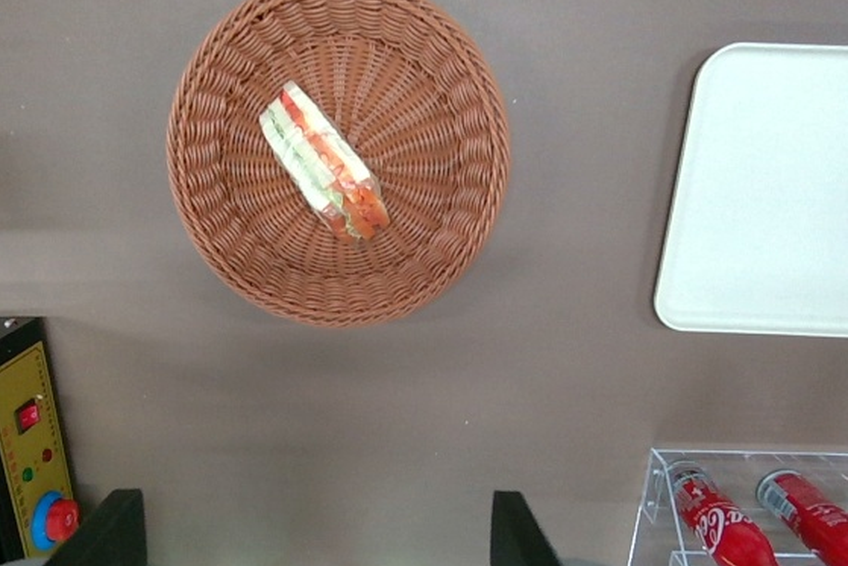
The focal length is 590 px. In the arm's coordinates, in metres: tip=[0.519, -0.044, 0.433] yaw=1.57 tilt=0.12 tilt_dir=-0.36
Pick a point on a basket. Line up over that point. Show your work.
Basket: at (243, 266)
Where the gripper would land: (368, 247)
Error right in the picture ≈ -0.115 m
Error up in the picture ≈ -0.011 m
Picture right, in the arm's axes = (cos(yaw), sin(yaw)) = (cos(1.57), sin(1.57)) = (0.001, 1.000)
Picture up, in the arm's axes = (-sin(yaw), cos(yaw)) = (-1.000, 0.001)
Move = error right · picture right + error up · picture up = -0.115 · (0.001, 1.000) + (-0.011) · (-1.000, 0.001) = (0.011, -0.115) m
New position = tip + move = (0.519, -0.044) + (0.011, -0.115) = (0.530, -0.159) m
Distance to move = √(0.011² + (-0.115)²) = 0.116 m
Already lined up (within 0.02 m)? 0.116 ≥ 0.02, so no
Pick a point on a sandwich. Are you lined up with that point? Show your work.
Sandwich: at (320, 160)
Where the gripper would land: (368, 247)
Error right in the picture ≈ -0.033 m
Error up in the picture ≈ 0.085 m
Picture right, in the arm's axes = (cos(yaw), sin(yaw)) = (cos(1.57), sin(1.57)) = (0.001, 1.000)
Picture up, in the arm's axes = (-sin(yaw), cos(yaw)) = (-1.000, 0.001)
Move = error right · picture right + error up · picture up = -0.033 · (0.001, 1.000) + 0.085 · (-1.000, 0.001) = (-0.085, -0.033) m
New position = tip + move = (0.519, -0.044) + (-0.085, -0.033) = (0.434, -0.077) m
Distance to move = √((-0.085)² + (-0.033)²) = 0.091 m
Lined up (within 0.02 m)? 0.091 ≥ 0.02, so no
